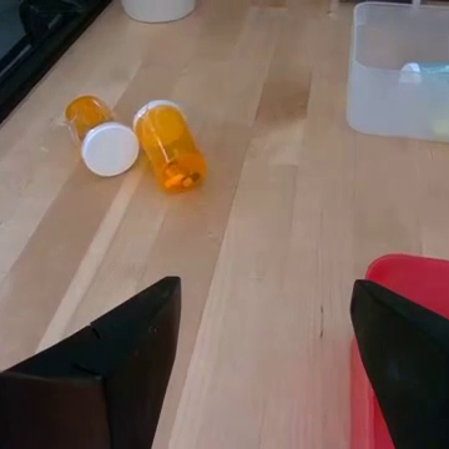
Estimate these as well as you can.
To grasp the translucent orange medicine bottle at (x=168, y=145), the gripper must open about 0.039 m.
To grasp the white cap at (x=110, y=145), the gripper must open about 0.045 m.
Tip to tip, the translucent orange medicine bottle at (x=168, y=145) measures about 0.076 m.
